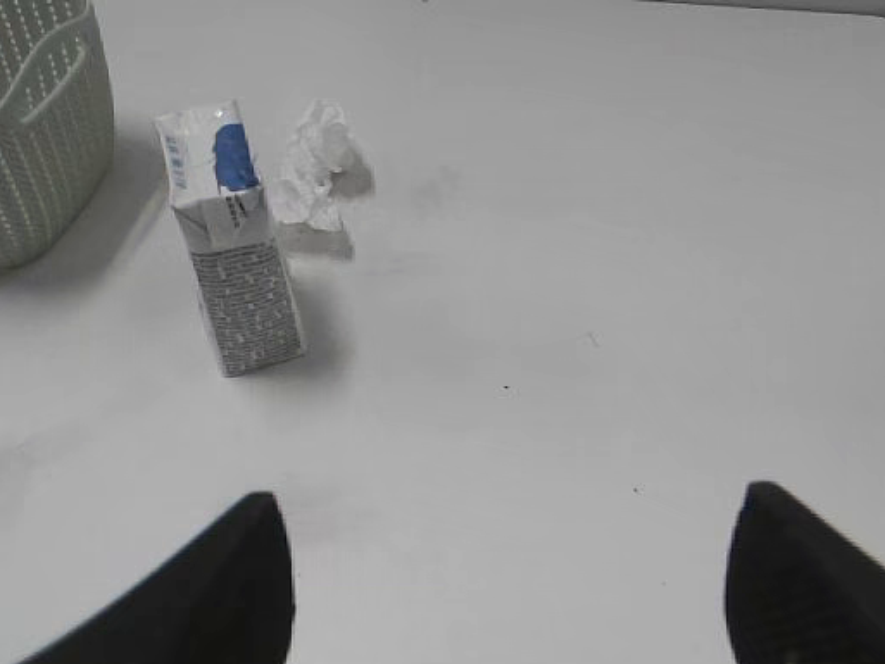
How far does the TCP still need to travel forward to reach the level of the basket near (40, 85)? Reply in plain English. The approach depth from the fingertips to the basket near (40, 85) is about 342 mm.
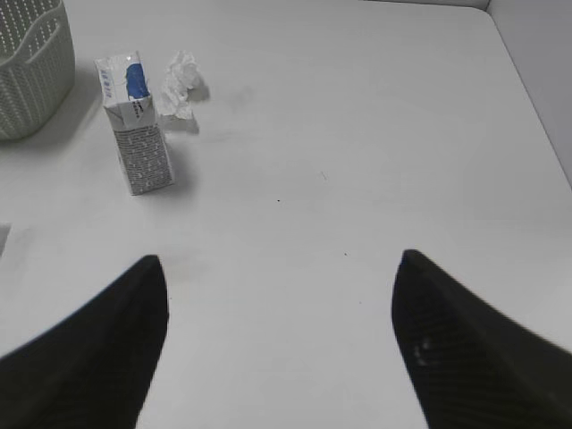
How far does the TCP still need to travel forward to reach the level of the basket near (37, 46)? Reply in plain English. The approach depth from the fingertips to the basket near (37, 46) is about 343 mm.
